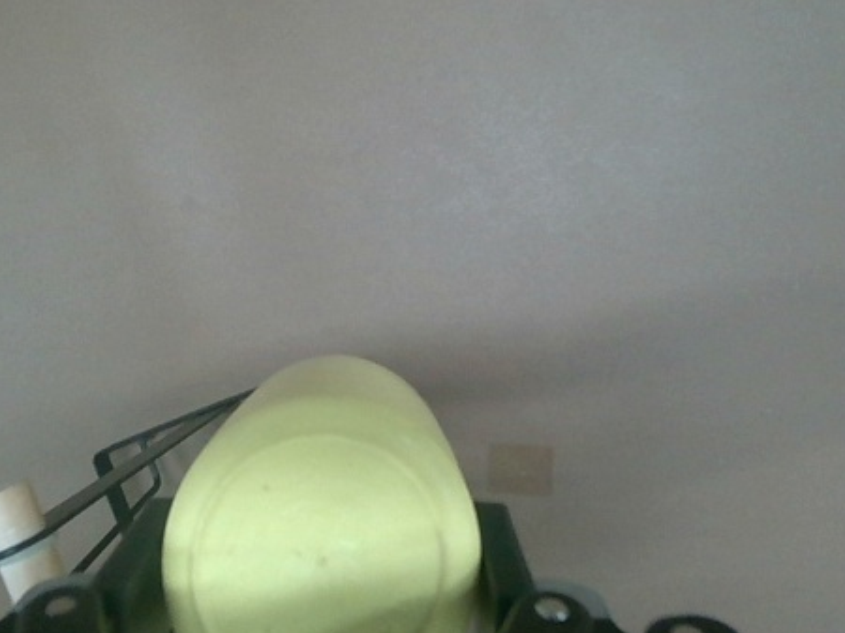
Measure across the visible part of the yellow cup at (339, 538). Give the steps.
Physical span ≈ 5.3 cm
Endpoints: (164, 538), (479, 538)
Span in the image = 479 - 164 = 315 px
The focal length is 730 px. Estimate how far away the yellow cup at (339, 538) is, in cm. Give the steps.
Distance from the camera = focal length · physical span / span in the image = 730 · 5.3 / 315 = 12.3 cm
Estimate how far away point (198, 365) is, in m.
0.354
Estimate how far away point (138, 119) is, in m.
0.354
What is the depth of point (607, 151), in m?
0.333
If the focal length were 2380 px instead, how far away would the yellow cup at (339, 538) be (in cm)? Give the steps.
Distance from the camera = focal length · physical span / span in the image = 2380 · 5.3 / 315 = 40.0 cm
